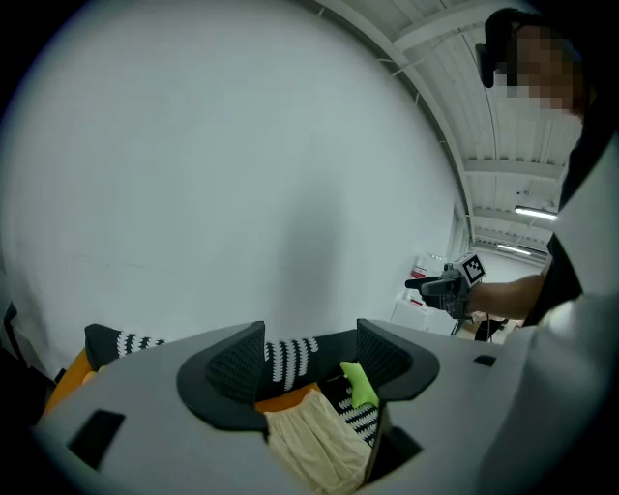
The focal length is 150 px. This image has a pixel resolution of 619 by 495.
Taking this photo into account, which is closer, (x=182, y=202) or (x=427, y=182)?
(x=182, y=202)

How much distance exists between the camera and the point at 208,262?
41.2 centimetres

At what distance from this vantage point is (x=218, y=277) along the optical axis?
1.422 feet

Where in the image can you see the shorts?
(315, 445)

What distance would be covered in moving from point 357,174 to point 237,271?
679 millimetres

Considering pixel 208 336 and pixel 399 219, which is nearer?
pixel 208 336

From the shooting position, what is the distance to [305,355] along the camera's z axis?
58.4 cm

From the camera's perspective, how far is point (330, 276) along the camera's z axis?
667 mm

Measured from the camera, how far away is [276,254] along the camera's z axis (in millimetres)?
524

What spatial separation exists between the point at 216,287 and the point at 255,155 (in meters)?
0.47

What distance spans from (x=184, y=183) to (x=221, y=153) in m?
0.15

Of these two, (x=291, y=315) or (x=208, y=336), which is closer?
(x=208, y=336)

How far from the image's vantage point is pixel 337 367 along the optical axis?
2.274ft

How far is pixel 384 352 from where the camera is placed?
6.1 cm

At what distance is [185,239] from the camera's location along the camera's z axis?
0.37m

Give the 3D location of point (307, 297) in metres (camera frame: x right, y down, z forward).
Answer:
(-0.018, 0.211, 0.622)

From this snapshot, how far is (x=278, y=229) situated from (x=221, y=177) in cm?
25.5

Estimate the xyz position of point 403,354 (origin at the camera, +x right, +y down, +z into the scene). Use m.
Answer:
(0.040, 0.045, 0.049)
